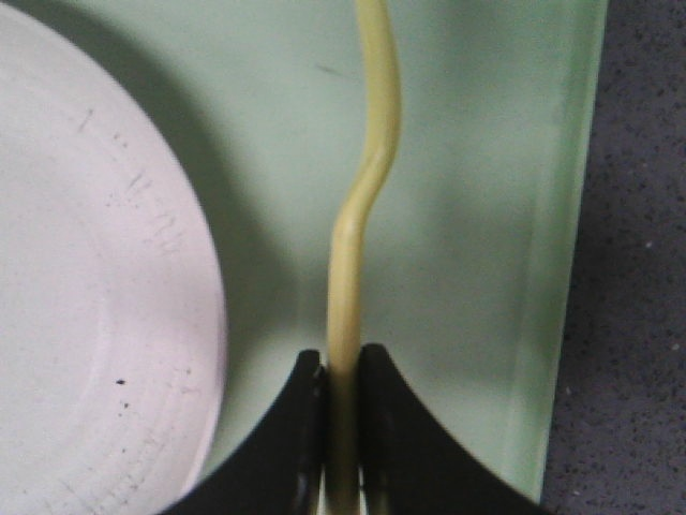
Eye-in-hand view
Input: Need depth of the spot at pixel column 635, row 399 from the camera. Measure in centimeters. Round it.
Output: That's 18 centimeters.
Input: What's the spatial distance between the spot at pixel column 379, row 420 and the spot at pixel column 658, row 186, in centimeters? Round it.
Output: Close to 15 centimeters.
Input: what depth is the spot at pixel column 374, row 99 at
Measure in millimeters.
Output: Approximately 148 millimeters.
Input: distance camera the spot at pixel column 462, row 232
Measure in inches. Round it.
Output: I'd say 7 inches.
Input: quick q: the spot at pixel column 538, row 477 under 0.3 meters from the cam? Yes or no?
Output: Yes.
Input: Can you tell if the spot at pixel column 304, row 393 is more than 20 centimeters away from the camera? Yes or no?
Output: No.
